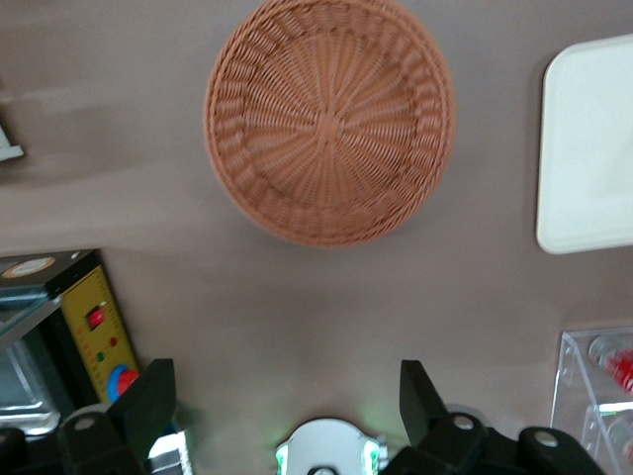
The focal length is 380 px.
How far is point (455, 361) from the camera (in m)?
0.628
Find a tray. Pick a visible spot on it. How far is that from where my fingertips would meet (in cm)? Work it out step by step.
Where the fingertips would meet: at (290, 365), depth ≈ 16.3 cm
Tray: at (593, 149), depth ≈ 49.3 cm
Forward = object depth − fingertip depth = 49.3 − 16.3 = 33.0 cm
Right of the fingertips ≈ 36.8 cm
Down from the fingertips ≈ -17.3 cm
Straight-line distance = √(forward² + right² + down²) = √(33.0² + 36.8² + (-17.3)²) = 52.4 cm
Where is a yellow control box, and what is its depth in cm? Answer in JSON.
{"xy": [98, 332], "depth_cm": 55.0}
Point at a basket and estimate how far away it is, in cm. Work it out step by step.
Location: (328, 120)
Opposite edges: (204, 123), (456, 123)
Size in pixels = 456 − 204 = 252 px
Physical size ≈ 29.1 cm
Depth = focal length × physical size / size in pixels = 380 × 29.1 / 252 = 43.9 cm
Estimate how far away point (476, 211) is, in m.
0.531
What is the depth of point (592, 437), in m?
0.640
